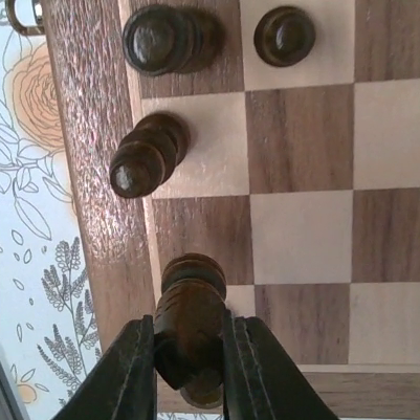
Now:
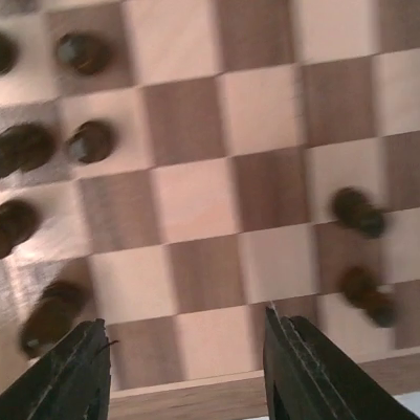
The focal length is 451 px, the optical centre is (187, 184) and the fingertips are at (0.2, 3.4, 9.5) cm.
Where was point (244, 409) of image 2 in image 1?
[418, 408]
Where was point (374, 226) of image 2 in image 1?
out of view
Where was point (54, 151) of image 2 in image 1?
[225, 48]
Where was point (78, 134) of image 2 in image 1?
[267, 23]
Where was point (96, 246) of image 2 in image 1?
[260, 183]
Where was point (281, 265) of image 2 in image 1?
out of view
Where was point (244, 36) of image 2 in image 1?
out of view
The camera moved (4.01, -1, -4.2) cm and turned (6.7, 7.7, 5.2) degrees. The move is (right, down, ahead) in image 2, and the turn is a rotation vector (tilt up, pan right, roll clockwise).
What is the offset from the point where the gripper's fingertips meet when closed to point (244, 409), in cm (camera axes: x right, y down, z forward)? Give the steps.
In image 1: (418, 408)
Lens distortion: small
Corrected for the turn = (418, 408) rotated by (-6.7, -7.7, -5.2) degrees = (379, 442)
Shift in x = 379 − 244 = 135 px
Pixels from centre = 379 − 187 = 192 px
Depth = (focal length × move right − pixels from centre × move ahead) / shift = (451 × 4.01 − 192 × (-4.2)) / 135 = (1808.51 − (-806.4)) / 135 = 2614.91 / 135 = 19.4 cm
Right of the camera = (x − centre x) × depth / focal length = (244 − 187) × 19.4 / 451 = 2.5 cm
Down from the camera = (y − centre y) × depth / focal length = (409 − 184) × 19.4 / 451 = 9.7 cm
From the fingertips = (right, down, depth) − fingertips = (2.5, 9.7, 19.4) − (0.2, 3.4, 9.5) = (2.3, 6.3, 9.9) cm
Is that point where the fingertips would close? no
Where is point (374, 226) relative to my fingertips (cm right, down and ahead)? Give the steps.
In image 1: out of view, so can't triangulate
Estimated depth ≈ 15.1 cm
Right of the camera = (x − centre x) × depth / focal length = (374 − 187) × 15.1 / 451 = 6.3 cm
Down from the camera = (y − centre y) × depth / focal length = (226 − 184) × 15.1 / 451 = 1.4 cm
From the fingertips = (right, down, depth) − fingertips = (6.3, 1.4, 15.1) − (0.2, 3.4, 9.5) = (6.1, -2.0, 5.6) cm
Is that point where the fingertips would close? no
